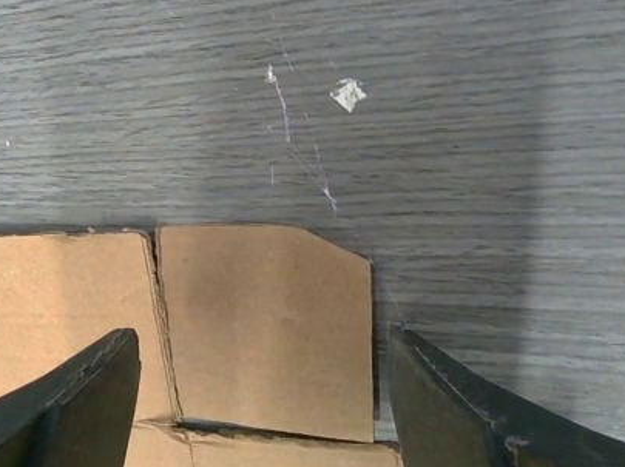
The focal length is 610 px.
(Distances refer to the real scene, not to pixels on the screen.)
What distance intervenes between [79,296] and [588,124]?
0.139 m

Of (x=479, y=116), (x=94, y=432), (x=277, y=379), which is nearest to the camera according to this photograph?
(x=94, y=432)

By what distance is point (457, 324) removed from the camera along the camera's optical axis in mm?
147

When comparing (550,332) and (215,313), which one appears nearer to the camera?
(550,332)

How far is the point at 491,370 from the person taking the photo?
147 millimetres

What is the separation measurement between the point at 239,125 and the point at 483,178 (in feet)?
0.194

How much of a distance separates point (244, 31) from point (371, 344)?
0.271 feet

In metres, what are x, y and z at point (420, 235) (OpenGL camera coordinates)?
(0.025, -0.001, -0.145)

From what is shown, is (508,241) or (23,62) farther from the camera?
(23,62)

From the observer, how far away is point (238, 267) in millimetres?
159

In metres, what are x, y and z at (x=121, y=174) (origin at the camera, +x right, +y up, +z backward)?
(-0.052, 0.016, -0.163)

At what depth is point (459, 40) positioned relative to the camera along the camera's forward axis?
0.135 meters

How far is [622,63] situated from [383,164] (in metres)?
0.052

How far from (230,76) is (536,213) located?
78 mm

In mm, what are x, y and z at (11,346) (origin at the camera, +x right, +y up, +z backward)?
(-96, -36, -185)

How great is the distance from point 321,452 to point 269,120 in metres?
0.089

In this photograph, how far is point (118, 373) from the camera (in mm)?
128

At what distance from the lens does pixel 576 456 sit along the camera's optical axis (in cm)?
7.1

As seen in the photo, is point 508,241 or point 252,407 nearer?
point 508,241

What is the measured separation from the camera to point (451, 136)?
139 millimetres

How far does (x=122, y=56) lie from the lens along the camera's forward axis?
15.6cm

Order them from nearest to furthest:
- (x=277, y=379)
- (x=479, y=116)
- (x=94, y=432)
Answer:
(x=94, y=432), (x=479, y=116), (x=277, y=379)

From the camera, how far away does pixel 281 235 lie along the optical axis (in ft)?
0.504
